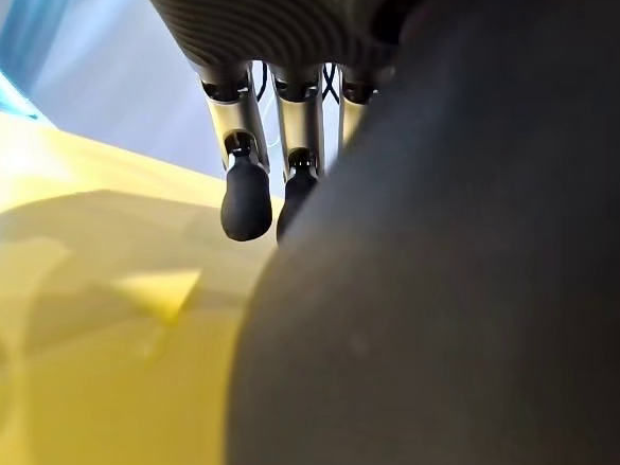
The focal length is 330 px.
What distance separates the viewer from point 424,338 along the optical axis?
5.0 centimetres

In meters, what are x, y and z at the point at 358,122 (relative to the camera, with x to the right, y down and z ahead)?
(0.011, -0.024, 0.074)

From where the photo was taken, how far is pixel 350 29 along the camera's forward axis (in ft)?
0.23

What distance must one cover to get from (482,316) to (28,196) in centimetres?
16.0

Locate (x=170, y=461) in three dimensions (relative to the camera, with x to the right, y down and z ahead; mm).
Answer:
(-38, 62, 88)

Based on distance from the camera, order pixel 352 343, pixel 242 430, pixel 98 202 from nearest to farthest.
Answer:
pixel 352 343 → pixel 242 430 → pixel 98 202

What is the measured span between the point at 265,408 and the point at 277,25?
87 mm

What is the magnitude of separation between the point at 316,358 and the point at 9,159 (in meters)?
0.15

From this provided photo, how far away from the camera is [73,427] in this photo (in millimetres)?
85

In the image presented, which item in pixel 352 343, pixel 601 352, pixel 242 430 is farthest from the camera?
pixel 242 430

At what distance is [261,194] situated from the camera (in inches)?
4.91

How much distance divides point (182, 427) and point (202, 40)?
0.10 metres

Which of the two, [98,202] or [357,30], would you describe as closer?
[357,30]

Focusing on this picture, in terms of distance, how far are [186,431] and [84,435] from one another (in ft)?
0.08

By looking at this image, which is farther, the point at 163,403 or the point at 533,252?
the point at 163,403

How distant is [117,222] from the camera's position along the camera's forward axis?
143mm

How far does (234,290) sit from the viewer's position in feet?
0.47

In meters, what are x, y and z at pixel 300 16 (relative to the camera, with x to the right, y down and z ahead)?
(-0.002, -0.043, 0.069)

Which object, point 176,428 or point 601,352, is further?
point 176,428

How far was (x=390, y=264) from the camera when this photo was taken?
0.06 meters

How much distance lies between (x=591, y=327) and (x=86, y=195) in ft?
0.56

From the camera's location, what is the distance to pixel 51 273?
11.0cm

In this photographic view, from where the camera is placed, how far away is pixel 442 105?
55 millimetres
